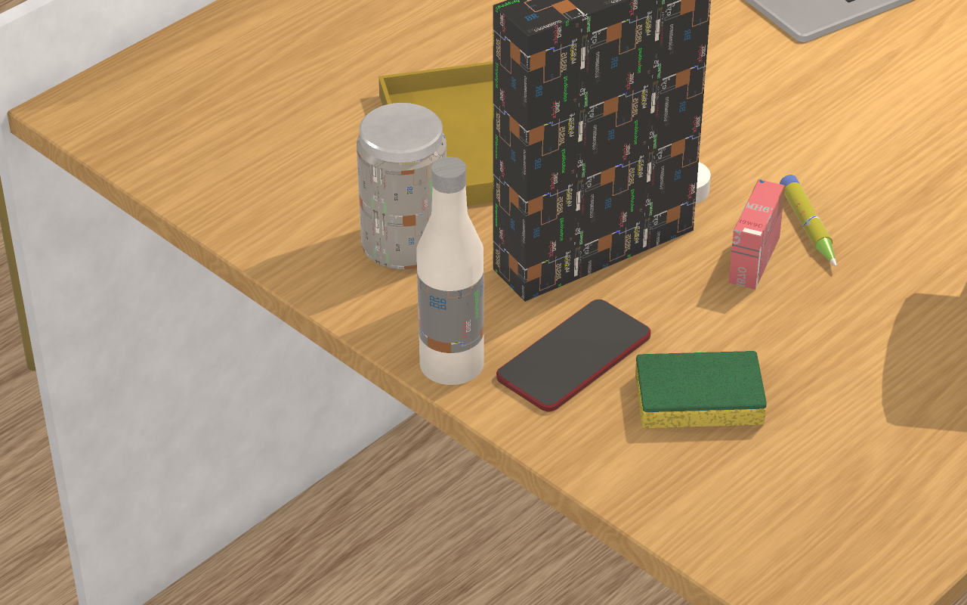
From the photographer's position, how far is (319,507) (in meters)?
3.131

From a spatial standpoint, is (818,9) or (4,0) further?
(4,0)

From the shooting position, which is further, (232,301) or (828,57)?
(232,301)

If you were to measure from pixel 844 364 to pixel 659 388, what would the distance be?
0.190 m

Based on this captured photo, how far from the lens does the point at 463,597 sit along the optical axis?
3.007 metres

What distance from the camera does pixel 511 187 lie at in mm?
2095

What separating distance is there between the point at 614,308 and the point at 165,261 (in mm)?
758

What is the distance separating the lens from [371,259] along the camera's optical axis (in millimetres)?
2200

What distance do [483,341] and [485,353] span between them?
0.028 meters

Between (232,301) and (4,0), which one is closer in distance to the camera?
(232,301)

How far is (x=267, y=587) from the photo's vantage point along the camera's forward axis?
3021 millimetres

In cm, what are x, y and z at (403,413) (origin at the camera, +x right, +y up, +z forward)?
(-11.5, -16.0, 325.1)

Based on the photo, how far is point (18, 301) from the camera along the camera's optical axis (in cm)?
325.2

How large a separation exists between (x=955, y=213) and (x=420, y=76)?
0.581 metres

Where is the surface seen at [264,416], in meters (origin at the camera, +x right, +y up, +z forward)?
(-0.292, -0.152, 3.002)

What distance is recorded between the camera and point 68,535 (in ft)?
9.305

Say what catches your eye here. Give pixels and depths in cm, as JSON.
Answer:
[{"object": "phone", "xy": [573, 355], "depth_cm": 209.3}, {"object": "jar", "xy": [396, 180], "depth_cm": 211.7}]

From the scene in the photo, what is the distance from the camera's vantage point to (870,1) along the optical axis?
2.526 metres
